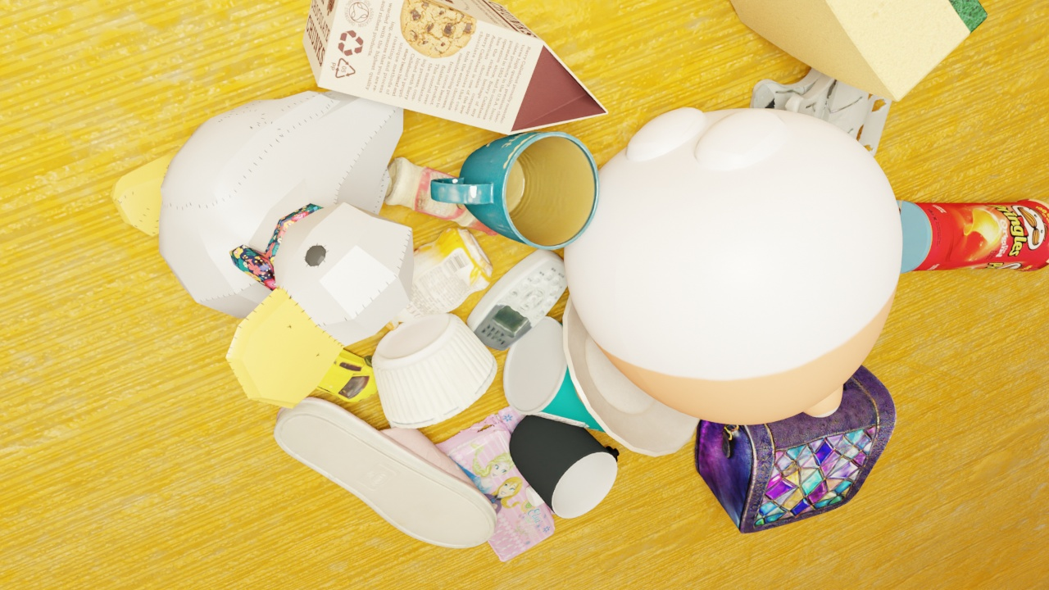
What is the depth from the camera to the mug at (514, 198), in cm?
57.7
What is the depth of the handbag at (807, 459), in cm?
94.1
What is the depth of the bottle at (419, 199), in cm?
63.7
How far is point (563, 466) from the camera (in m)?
0.78
